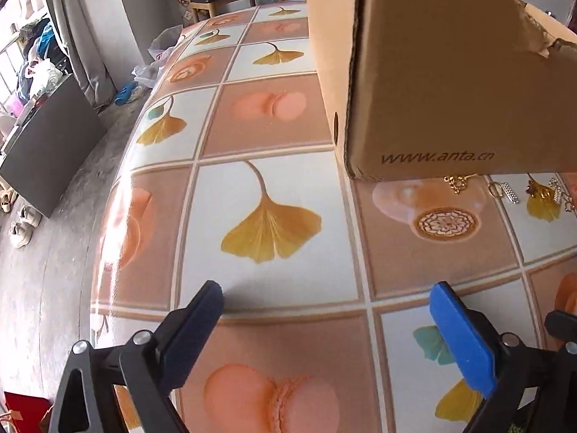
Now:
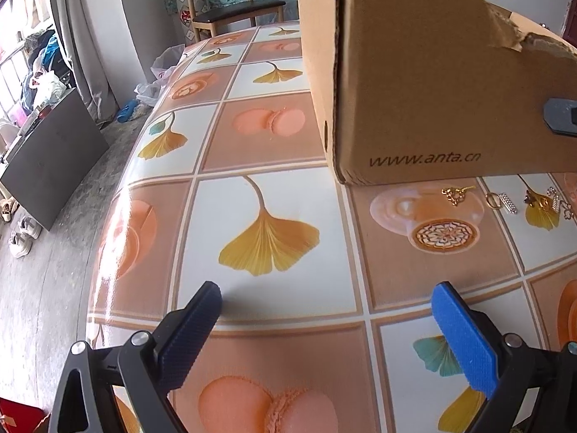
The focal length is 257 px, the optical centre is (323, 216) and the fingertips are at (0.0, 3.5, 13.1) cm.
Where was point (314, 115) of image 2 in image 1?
[321, 102]
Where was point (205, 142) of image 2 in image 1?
[205, 127]
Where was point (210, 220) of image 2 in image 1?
[212, 207]
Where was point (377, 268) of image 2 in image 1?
[379, 256]
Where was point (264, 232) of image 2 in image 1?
[265, 219]
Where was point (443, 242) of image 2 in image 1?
[445, 231]
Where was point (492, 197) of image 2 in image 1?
[495, 186]
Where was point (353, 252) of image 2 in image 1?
[355, 239]
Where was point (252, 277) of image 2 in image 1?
[254, 264]
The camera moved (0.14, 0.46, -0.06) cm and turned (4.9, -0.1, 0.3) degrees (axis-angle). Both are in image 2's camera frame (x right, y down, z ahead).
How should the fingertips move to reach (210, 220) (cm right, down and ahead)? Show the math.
Same point in image 1: (212, 207)
Lens distortion: too large to triangulate
Depth ~ 13.7 cm
Right of the camera ~ -6.5 cm
Down from the camera ~ 0.2 cm
From the fingertips = (right, down, depth) - fingertips = (-6.5, 0.2, 13.7) - (0.0, 3.5, 13.1) = (-6.5, -3.3, 0.6) cm
Between the fingers? no
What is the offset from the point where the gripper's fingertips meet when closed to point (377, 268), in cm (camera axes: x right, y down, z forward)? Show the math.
Same point in image 1: (379, 256)
Lens distortion: too large to triangulate
Depth ~ 12.2 cm
Right of the camera ~ 2.7 cm
Down from the camera ~ 2.6 cm
From the fingertips = (right, down, depth) - fingertips = (2.7, 2.6, 12.2) - (0.0, 3.5, 13.1) = (2.7, -0.9, -0.9) cm
Between the fingers? maybe
